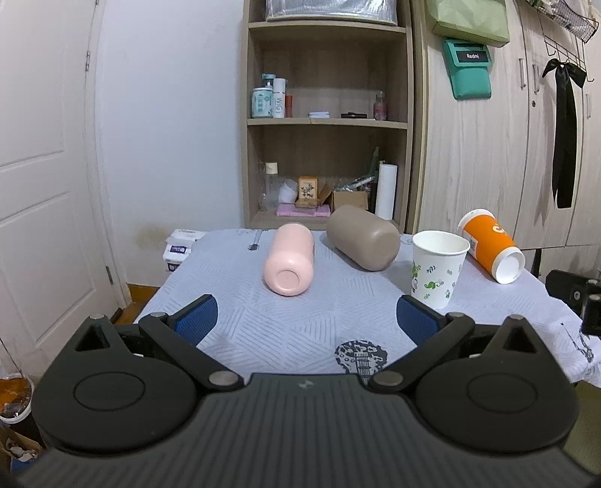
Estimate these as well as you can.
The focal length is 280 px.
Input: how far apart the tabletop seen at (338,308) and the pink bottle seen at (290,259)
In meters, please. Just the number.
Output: 0.081
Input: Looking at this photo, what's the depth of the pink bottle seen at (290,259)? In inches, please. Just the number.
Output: 12.8
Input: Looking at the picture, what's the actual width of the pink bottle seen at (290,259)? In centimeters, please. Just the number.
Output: 5.7
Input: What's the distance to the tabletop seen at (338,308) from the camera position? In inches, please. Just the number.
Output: 12.7
